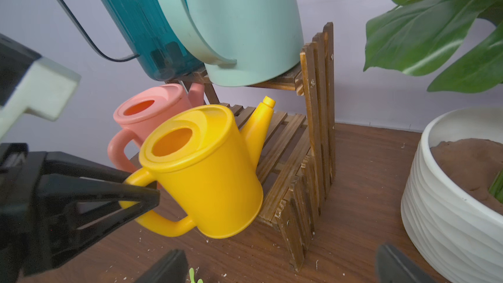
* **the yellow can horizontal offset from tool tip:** left: 6.4 centimeters
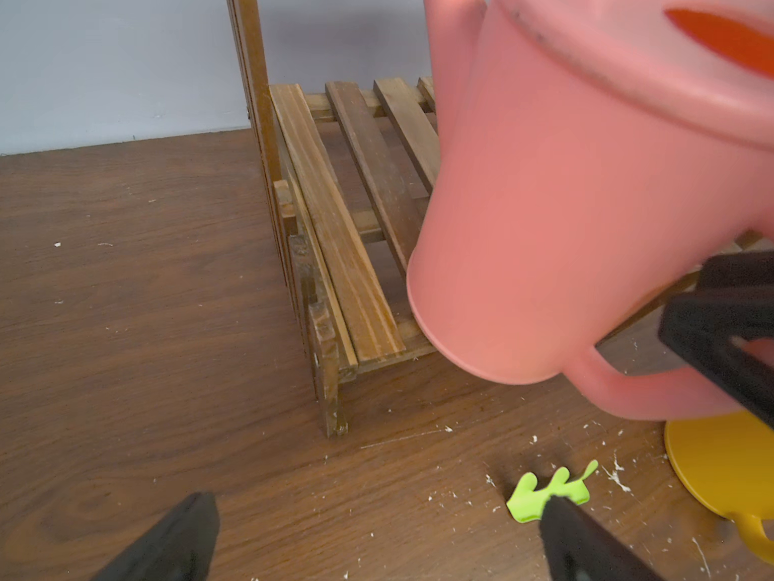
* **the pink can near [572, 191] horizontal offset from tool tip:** right: 4.6 centimeters
